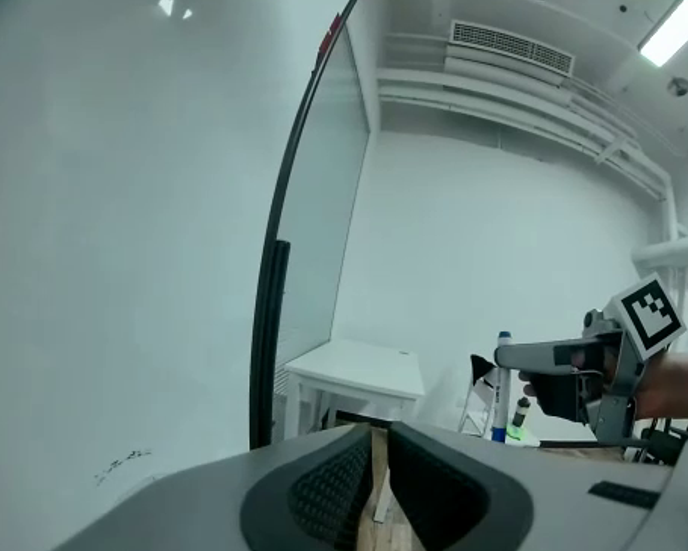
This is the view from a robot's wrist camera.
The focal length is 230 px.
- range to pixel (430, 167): 1.76 metres.
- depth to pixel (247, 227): 0.23 metres.
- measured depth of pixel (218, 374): 0.20 metres.
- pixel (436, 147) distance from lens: 1.78 metres.
